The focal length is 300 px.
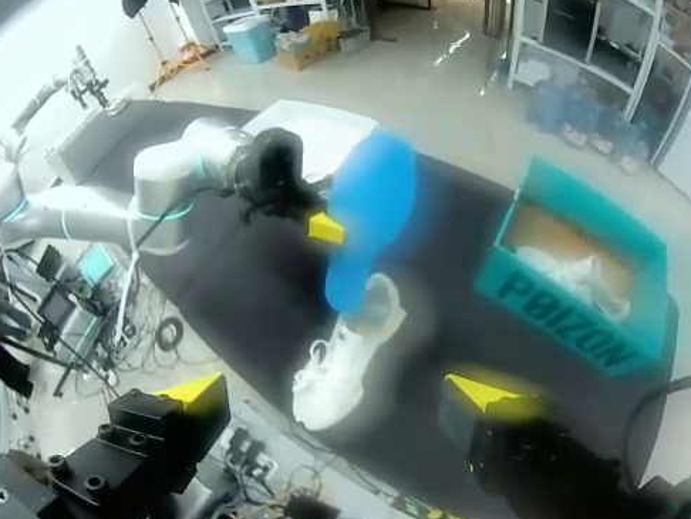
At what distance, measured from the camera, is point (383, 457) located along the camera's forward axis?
437 millimetres

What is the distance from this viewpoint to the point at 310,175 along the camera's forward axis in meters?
0.645

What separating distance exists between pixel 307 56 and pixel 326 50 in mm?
267

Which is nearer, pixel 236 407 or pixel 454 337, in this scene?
pixel 454 337

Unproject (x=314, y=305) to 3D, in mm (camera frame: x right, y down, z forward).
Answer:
(-62, 91, 600)

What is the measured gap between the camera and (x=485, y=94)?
217.9cm

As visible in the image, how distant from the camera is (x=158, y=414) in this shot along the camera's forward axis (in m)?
0.059

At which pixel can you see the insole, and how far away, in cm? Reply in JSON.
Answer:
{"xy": [364, 218], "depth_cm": 29.7}

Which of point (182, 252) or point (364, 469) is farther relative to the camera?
point (182, 252)

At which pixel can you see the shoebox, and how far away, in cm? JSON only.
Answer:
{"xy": [576, 283], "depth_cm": 41.8}

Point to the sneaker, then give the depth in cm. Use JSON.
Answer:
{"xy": [340, 354], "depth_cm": 43.3}

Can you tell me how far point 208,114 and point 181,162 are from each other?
2.966 ft

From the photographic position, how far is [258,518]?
0.821m

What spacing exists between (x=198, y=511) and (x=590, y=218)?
1529mm

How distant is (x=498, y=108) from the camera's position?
6.757 ft

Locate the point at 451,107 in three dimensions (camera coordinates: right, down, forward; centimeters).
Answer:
(86.4, -124.4, 211.9)

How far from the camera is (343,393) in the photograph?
450 mm

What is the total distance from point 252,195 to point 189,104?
4.131ft

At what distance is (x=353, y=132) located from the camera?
704 mm

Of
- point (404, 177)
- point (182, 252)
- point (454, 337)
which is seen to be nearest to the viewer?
point (404, 177)
